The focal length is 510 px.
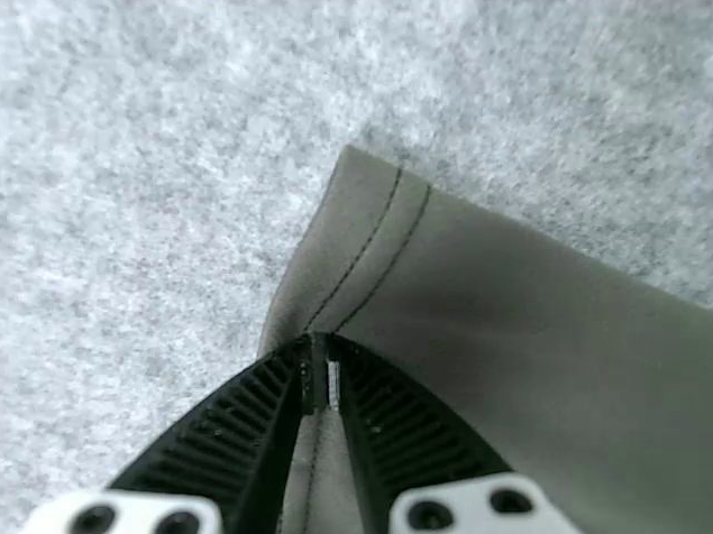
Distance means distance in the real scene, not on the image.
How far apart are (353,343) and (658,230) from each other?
0.236 feet

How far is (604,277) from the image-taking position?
11.7 centimetres

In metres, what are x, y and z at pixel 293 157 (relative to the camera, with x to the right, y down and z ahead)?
(-0.013, -0.023, 0.105)

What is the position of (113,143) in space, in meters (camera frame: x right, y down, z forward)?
(-0.050, -0.025, 0.104)

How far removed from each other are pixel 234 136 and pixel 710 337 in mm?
118

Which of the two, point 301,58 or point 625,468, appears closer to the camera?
point 301,58

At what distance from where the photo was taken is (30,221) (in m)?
0.109

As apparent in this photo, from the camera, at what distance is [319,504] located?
0.135 meters

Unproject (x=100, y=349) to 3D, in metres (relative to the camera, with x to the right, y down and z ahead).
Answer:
(-0.061, 0.020, 0.120)

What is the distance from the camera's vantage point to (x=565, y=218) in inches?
4.44

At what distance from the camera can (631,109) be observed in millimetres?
105

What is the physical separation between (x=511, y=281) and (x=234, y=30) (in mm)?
79

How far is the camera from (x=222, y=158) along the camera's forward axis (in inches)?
4.14

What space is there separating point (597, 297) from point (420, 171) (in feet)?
0.169

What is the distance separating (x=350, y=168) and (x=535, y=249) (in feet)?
0.147

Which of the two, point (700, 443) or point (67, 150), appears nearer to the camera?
point (67, 150)

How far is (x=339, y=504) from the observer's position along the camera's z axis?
13.4 cm

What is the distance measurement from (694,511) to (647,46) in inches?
4.84

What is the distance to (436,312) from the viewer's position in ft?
0.392

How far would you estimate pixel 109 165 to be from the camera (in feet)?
0.345
